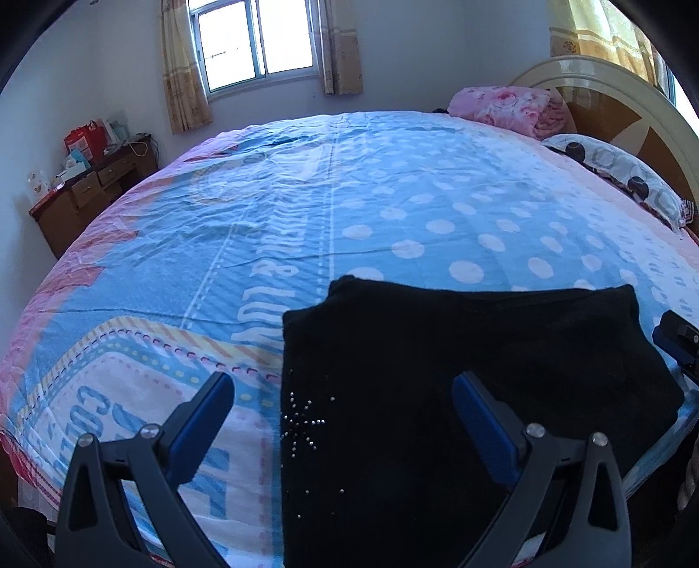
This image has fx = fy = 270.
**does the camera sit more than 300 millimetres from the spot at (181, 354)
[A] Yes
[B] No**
B

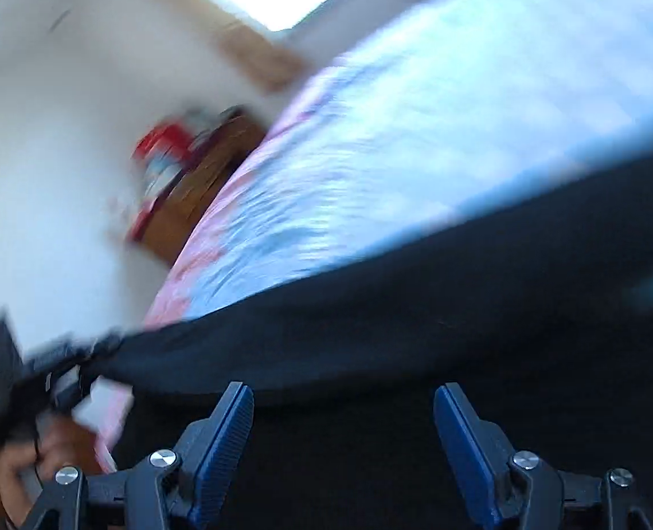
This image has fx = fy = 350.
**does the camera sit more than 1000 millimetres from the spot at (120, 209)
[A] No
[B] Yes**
B

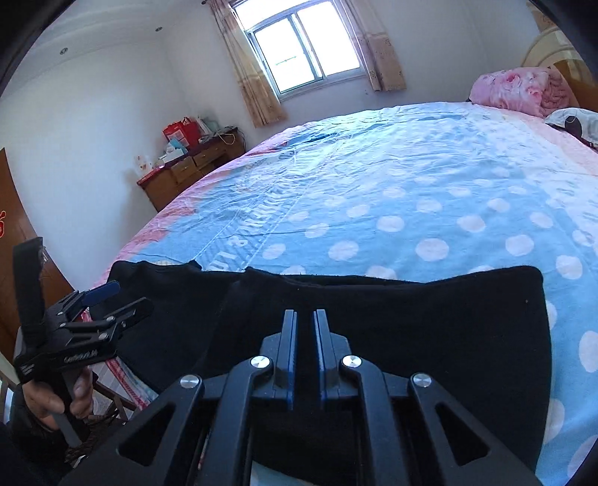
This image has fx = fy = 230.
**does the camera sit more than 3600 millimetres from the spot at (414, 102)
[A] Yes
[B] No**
B

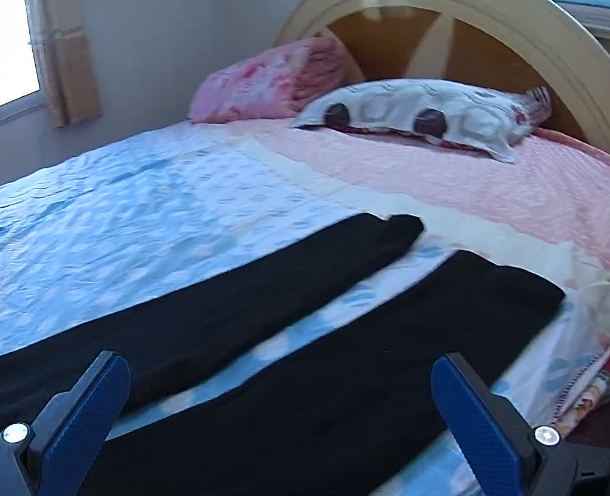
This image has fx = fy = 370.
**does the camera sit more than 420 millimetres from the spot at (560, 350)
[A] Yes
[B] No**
B

